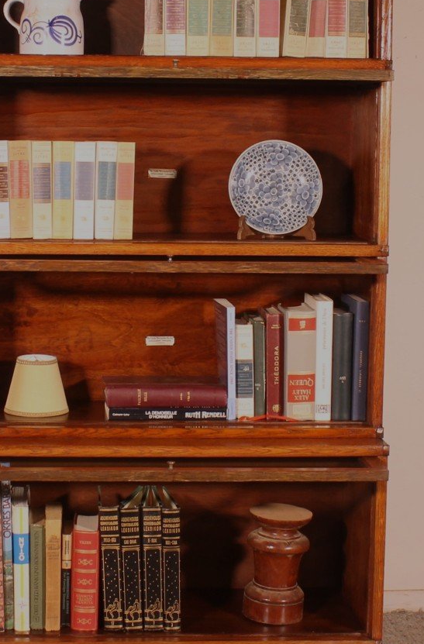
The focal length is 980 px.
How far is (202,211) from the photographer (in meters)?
2.60

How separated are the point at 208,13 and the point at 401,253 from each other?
0.96 m

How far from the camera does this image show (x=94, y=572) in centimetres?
241

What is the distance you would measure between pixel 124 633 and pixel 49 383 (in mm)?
632

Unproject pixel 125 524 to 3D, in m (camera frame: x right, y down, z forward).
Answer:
(-0.21, 0.49, 2.41)

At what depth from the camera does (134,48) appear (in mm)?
2536

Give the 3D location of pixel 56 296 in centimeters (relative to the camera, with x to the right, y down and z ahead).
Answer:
(-41, -7, 261)

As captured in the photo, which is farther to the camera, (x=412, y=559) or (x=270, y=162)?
(x=412, y=559)

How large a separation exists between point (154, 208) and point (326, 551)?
106cm

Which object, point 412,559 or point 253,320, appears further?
point 412,559

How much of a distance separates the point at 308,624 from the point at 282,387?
590mm

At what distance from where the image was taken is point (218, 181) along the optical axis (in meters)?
2.60

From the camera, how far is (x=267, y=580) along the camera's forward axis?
2.49 meters

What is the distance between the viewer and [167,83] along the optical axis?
2.51 metres

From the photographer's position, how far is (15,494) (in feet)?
7.86

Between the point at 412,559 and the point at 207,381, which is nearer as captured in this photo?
the point at 207,381

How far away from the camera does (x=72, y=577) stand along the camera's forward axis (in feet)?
7.93

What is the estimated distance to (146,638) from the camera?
237 centimetres

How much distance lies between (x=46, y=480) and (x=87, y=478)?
10 cm

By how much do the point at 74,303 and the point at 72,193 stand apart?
389 millimetres

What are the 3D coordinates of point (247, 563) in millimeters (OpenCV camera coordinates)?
(98, 669, 2748)
